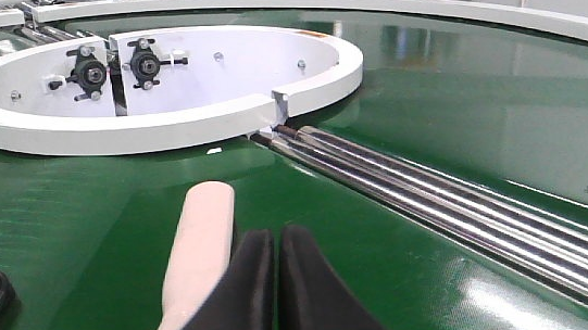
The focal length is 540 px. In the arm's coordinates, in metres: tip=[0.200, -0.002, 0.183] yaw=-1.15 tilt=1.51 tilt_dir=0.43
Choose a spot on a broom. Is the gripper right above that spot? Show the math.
Broom: at (197, 254)
Where the gripper would land: below the image
Gap right in the image ≈ -0.049 m
Gap up in the image ≈ 0.175 m
Image right, in the arm's axes = (cos(yaw), sin(yaw)) = (cos(-1.15), sin(-1.15)) = (0.408, -0.913)
Image up, in the arm's axes = (-sin(yaw), cos(yaw)) = (0.913, 0.408)
Move = gap right × image right + gap up × image up = -0.049 × (0.408, -0.913) + 0.175 × (0.913, 0.408) = (0.140, 0.116) m
New position = tip + move = (0.200, -0.002) + (0.140, 0.116) = (0.340, 0.114) m
Distance to move = √(0.140² + 0.116²) = 0.182 m
Lined up (within 0.02 m)? 0.182 ≥ 0.02, so no
